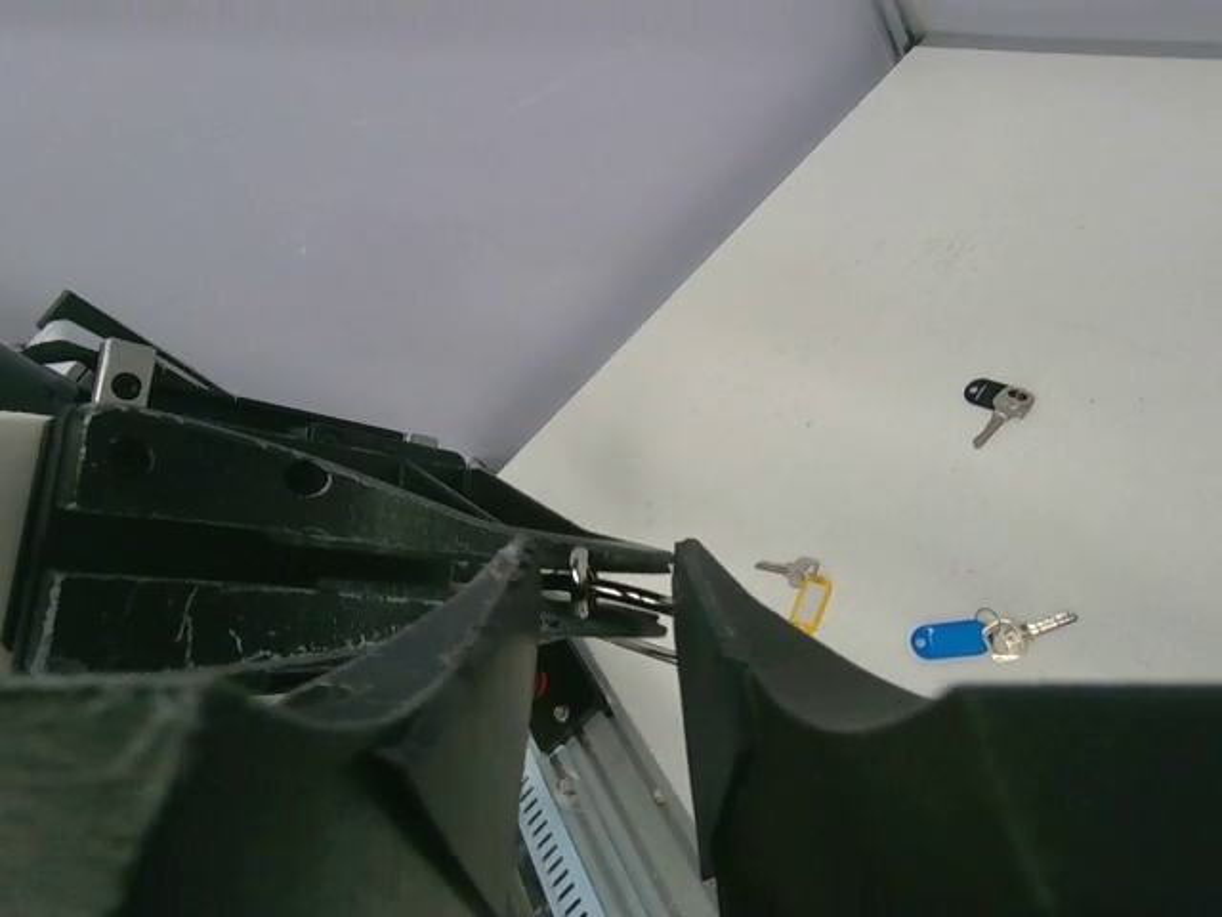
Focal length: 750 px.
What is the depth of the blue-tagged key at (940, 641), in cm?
44.0
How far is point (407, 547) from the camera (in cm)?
16.0
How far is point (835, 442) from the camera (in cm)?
61.0
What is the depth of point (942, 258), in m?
0.647
